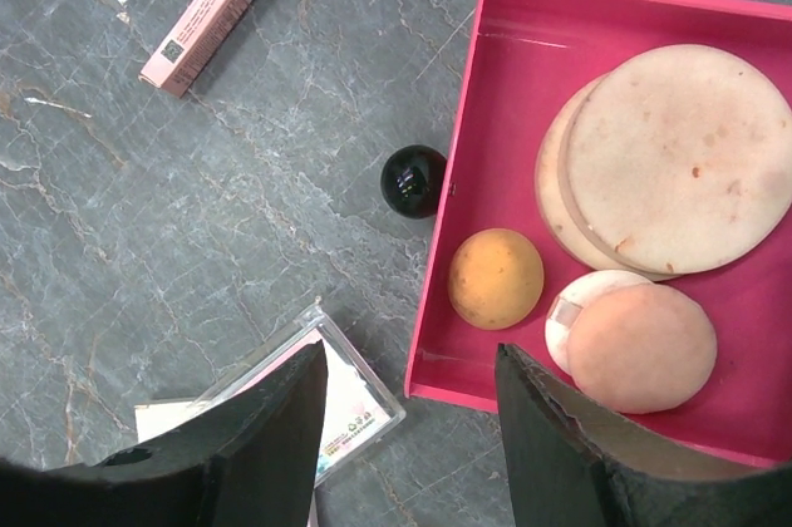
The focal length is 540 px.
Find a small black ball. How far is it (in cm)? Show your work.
Location: (412, 172)
Opposite edges: (404, 215), (419, 146)
Apparent size = √((419 − 404)² + (215 − 146)²) = 71 px
Actual size ≈ 2.8 cm
Depth = focal length × actual size / apparent size = 540 × 2.8 / 71 = 21.3 cm
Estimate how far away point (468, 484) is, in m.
0.26
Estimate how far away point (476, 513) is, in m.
0.26
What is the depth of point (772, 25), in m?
0.20
